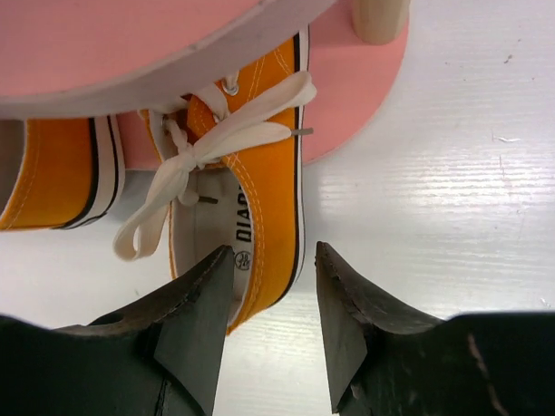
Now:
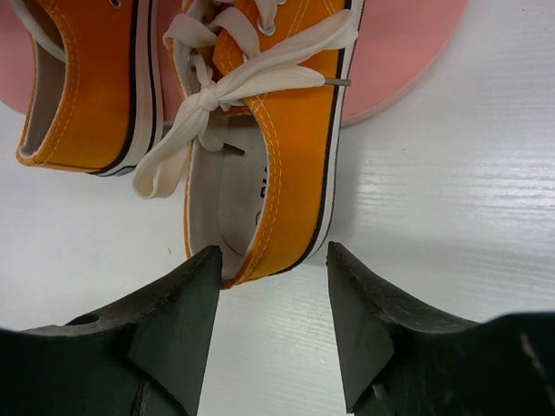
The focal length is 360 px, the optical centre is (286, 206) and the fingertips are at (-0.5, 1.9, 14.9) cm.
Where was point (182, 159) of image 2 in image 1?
[162, 218]
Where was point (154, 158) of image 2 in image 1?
[134, 223]
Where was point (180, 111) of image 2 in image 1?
[159, 173]
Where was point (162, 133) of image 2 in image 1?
[126, 183]
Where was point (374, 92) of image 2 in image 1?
[326, 141]
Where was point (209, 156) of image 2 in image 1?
[185, 209]
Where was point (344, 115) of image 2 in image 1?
[304, 160]
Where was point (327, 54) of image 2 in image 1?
[288, 111]
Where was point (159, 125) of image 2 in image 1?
[121, 173]
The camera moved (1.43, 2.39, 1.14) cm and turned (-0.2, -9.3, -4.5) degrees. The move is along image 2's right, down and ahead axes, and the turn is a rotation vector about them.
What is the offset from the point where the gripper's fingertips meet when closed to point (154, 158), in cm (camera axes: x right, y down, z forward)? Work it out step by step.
Match in image 1: (134, 223)
Lens distortion: small
With the camera's turn undone = (134, 223) rotated by (0.2, 9.3, 4.5) degrees = (198, 212)
Disparity in y = 212 - 158 = 54 px
Pixels from centre = 212 - 206 = 6 px
Depth = (focal length · move down - pixels from centre · move ahead) / disparity = (360 · 2.39 - 6 · 1.14) / 54 = (860.4 - 6.84) / 54 = 853.56 / 54 = 15.8 cm
Right of the camera = (x - centre x) · depth / focal length = (154 - 286) · 15.8 / 360 = -5.8 cm
Down from the camera = (y - centre y) · depth / focal length = (158 - 206) · 15.8 / 360 = -2.1 cm
Offset = (right, down, depth) - fingertips = (-5.8, -2.1, 15.8) - (-0.5, 1.9, 14.9) = (-5.3, -4.0, 0.9) cm
Between the fingers? no
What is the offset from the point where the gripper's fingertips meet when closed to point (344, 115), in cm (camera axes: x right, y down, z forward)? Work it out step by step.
Match in image 1: (304, 160)
Lens distortion: small
With the camera's turn undone = (304, 160) rotated by (0.2, 9.3, 4.5) degrees = (367, 162)
Disparity in y = 162 - 115 = 47 px
Pixels from centre = 162 - 206 = -44 px
Depth = (focal length · move down - pixels from centre · move ahead) / disparity = (360 · 2.39 - (-44) · 1.14) / 47 = (860.4 - (-50.16)) / 47 = 910.56 / 47 = 19.4 cm
Right of the camera = (x - centre x) · depth / focal length = (344 - 286) · 19.4 / 360 = 3.1 cm
Down from the camera = (y - centre y) · depth / focal length = (115 - 206) · 19.4 / 360 = -4.9 cm
Offset = (right, down, depth) - fingertips = (3.1, -4.9, 19.4) - (-0.5, 1.9, 14.9) = (3.6, -6.8, 4.5) cm
Between the fingers? no
